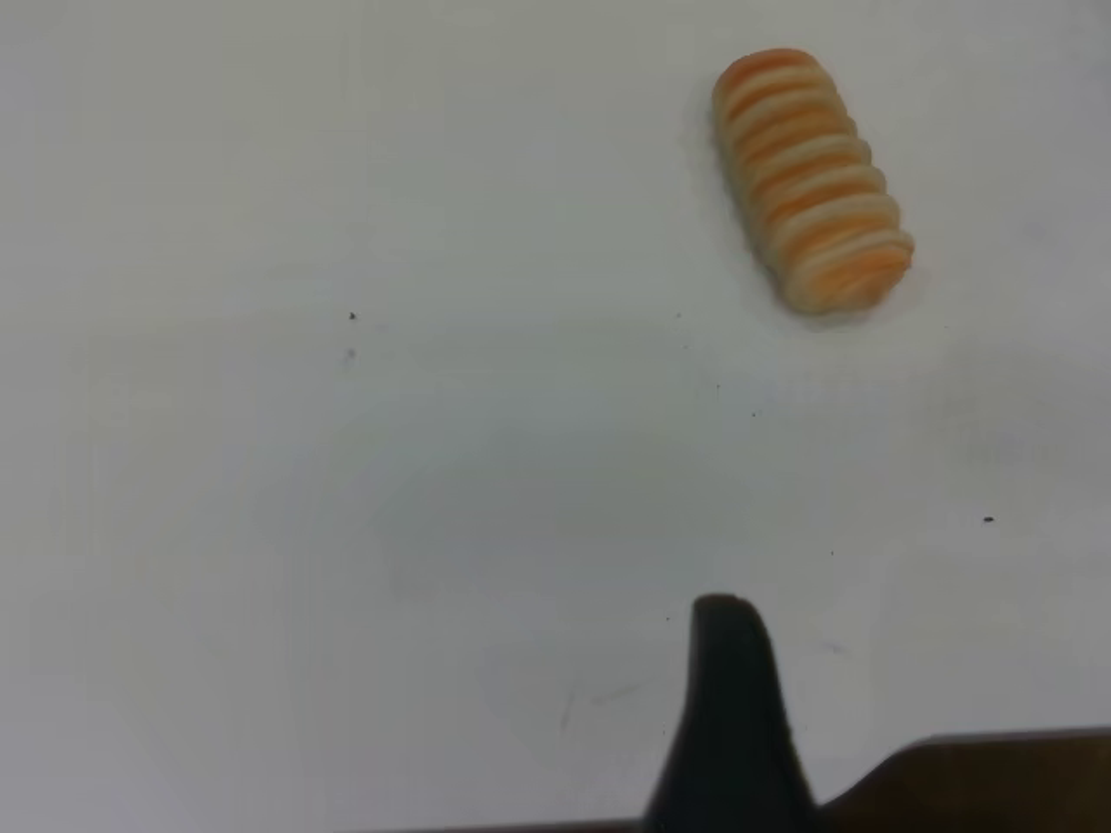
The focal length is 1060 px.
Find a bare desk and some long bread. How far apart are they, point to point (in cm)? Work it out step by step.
Bare desk: pixel (349, 523), depth ≈ 46.0 cm
Long bread: pixel (815, 183), depth ≈ 49.1 cm
Offset across the image ≈ 25.9 cm
Depth offset = 49.1 − 46.0 = 3.1 cm
Total distance = √(offset across the image² + depth offset²) = √(25.9² + 3.1²) = 26.1 cm
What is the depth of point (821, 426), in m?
0.480
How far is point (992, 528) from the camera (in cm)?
45.8
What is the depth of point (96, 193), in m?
0.540
